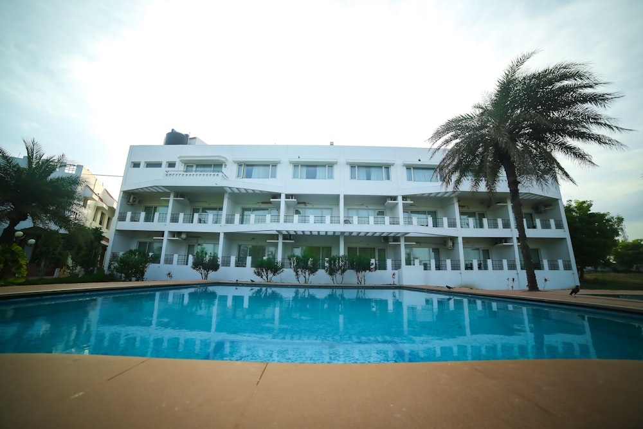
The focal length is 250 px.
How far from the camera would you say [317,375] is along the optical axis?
215 cm

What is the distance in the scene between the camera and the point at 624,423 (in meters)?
1.38

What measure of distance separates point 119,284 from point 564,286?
2569 cm

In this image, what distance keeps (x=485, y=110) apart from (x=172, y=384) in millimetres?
15705

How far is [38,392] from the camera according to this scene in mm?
1689

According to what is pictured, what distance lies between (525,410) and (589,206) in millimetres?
28598

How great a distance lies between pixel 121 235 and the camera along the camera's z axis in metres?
18.4

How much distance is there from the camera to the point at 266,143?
20.5 m

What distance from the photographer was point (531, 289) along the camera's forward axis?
11.8 metres

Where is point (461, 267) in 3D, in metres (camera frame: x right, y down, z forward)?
(9.31, 3.54, 16.59)

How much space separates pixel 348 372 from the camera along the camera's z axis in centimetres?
222

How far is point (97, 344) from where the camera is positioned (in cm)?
398

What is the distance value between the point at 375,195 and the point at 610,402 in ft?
56.5

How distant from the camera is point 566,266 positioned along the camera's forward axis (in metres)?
17.5

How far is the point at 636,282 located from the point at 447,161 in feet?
72.8

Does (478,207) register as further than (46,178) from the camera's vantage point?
Yes

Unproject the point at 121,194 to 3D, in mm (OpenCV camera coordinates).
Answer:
(-15008, -1498, 18828)

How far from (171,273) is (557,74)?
2321 centimetres

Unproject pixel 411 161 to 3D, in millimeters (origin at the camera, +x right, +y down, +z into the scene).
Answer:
(6877, -4042, 19203)

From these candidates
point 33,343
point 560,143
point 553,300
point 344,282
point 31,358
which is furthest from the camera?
point 344,282

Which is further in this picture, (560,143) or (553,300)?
(560,143)

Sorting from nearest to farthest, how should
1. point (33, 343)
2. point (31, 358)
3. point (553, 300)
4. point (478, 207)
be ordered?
point (31, 358), point (33, 343), point (553, 300), point (478, 207)

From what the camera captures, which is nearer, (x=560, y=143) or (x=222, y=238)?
(x=560, y=143)
